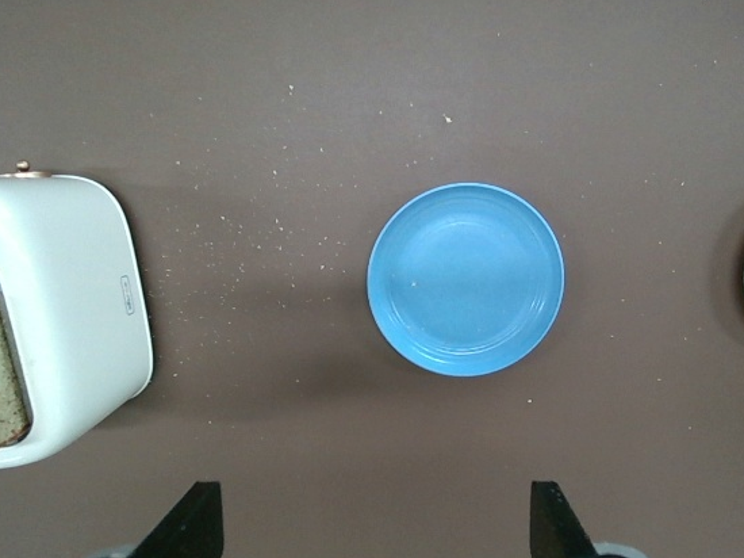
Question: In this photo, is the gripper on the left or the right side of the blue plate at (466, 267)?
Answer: Left

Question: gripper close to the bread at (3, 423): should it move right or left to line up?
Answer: Left

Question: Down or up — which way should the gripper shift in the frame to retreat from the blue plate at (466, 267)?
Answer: Down

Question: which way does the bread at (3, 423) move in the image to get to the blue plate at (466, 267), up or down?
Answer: Up

